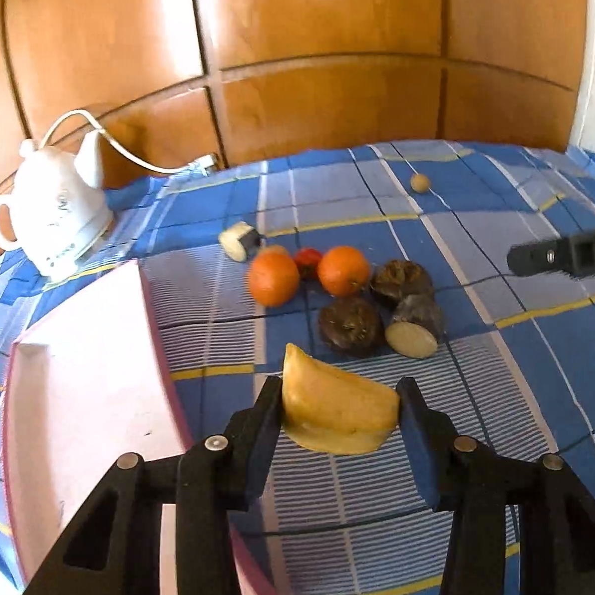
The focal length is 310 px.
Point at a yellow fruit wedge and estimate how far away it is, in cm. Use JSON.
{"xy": [334, 412], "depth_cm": 10.0}
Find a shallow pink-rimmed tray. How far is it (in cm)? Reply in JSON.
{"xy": [90, 391], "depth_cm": 18.1}
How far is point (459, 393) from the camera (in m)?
0.183
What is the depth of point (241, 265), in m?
0.277
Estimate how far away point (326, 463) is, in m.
0.156
